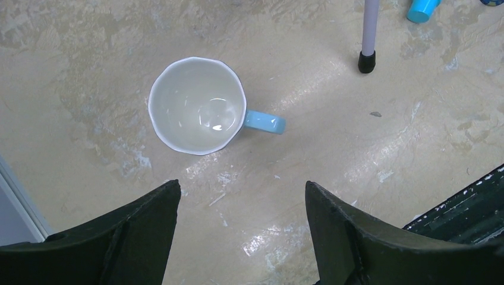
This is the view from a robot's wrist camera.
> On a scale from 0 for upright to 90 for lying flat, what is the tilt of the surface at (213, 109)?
around 74°
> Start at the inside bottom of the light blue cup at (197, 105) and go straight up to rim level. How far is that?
around 0.103 metres
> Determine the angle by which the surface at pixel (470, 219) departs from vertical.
around 87°
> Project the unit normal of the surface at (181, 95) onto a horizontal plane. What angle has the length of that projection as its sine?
around 81°
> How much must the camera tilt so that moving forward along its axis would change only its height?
around 2°
